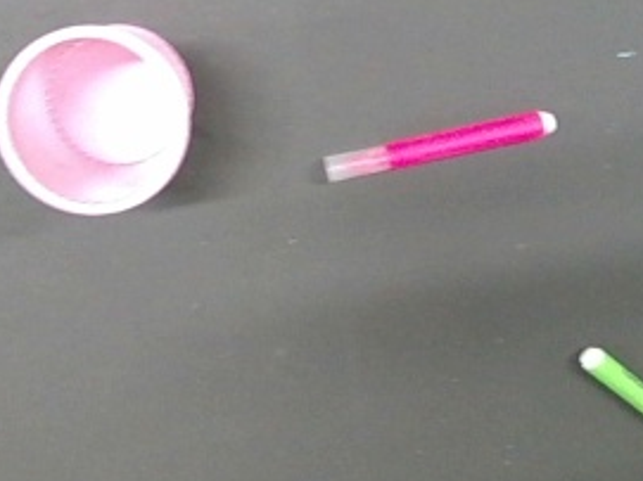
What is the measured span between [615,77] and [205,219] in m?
0.253

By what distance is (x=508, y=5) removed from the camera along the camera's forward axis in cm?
52.5

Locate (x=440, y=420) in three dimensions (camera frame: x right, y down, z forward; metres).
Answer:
(0.074, 0.114, 0.594)

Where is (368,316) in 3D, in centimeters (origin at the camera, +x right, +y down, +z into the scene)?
(2.8, 4.6, 57.0)

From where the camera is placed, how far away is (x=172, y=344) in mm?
565

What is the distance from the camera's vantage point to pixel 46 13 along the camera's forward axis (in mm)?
504

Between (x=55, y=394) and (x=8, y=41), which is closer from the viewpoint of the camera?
(x=8, y=41)

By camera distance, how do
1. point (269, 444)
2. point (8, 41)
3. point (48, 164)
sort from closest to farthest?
1. point (48, 164)
2. point (8, 41)
3. point (269, 444)

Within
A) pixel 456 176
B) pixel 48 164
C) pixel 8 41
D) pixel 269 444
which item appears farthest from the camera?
pixel 269 444

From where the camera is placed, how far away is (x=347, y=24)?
0.520m

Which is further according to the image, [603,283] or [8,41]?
[603,283]

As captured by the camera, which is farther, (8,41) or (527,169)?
(527,169)

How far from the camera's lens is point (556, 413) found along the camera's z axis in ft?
1.965

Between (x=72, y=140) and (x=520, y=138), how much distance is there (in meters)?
0.259

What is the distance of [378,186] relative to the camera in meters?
0.548

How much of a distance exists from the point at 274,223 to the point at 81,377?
0.508 feet

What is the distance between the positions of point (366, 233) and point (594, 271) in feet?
0.468

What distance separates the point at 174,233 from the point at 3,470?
0.635ft

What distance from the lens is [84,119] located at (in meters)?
0.518

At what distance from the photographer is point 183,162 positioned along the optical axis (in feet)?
1.752

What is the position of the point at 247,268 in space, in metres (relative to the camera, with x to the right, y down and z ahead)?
(-0.045, 0.017, 0.555)

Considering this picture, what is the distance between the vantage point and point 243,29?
0.516 metres

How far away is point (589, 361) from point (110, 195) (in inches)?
12.37
